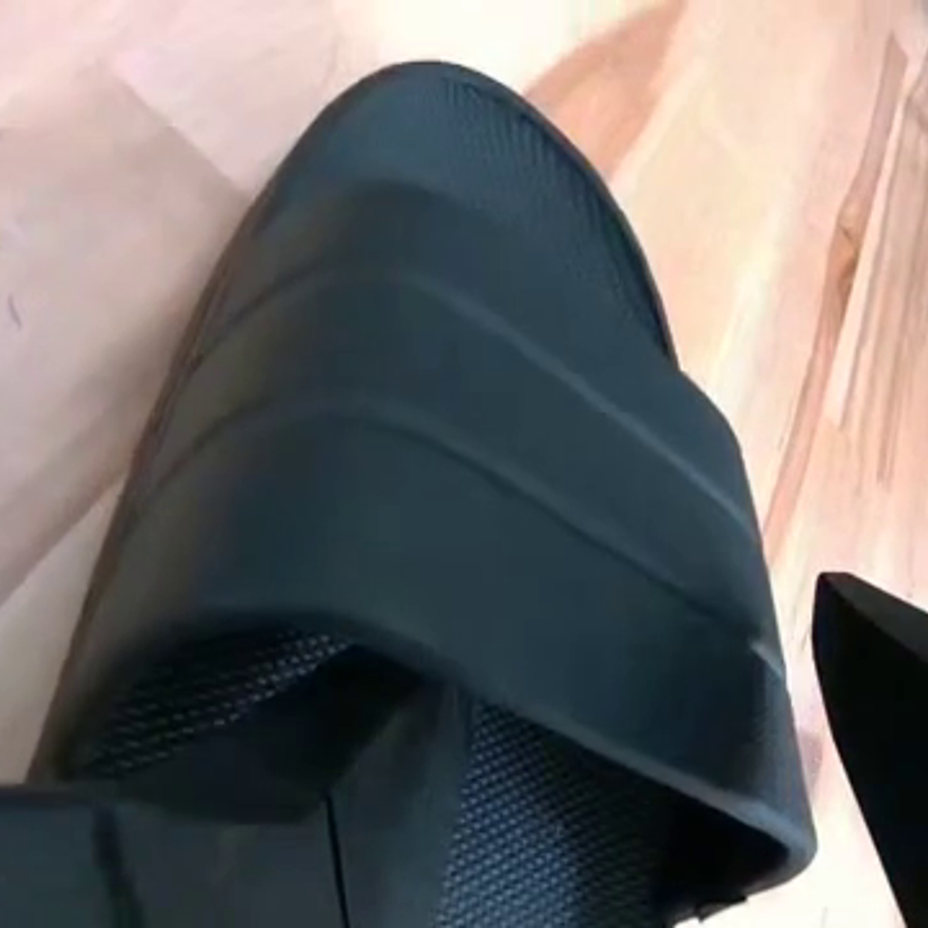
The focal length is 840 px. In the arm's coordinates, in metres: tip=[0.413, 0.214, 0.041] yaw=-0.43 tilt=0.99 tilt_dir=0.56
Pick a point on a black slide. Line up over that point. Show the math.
Black slide: pixel (424, 666)
Spot straight below the gripper: (664, 609)
Error right in the image ≈ -0.040 m
Error up in the image ≈ -0.014 m
Image right, in the arm's axes = (cos(yaw), sin(yaw)) = (cos(-0.43), sin(-0.43)) = (0.909, -0.417)
Image up, in the arm's axes = (-sin(yaw), cos(yaw)) = (0.417, 0.909)
Move = error right · image right + error up · image up = -0.040 · (0.909, -0.417) + (-0.014) · (0.417, 0.909) = (-0.042, 0.004) m
Goal = tip + move = (0.413, 0.214) + (-0.042, 0.004) = (0.371, 0.218) m
Distance to move = √((-0.042)² + 0.004²) = 0.042 m
Lined up to begin with (within 0.02 m)? 0.042 ≥ 0.02, so no
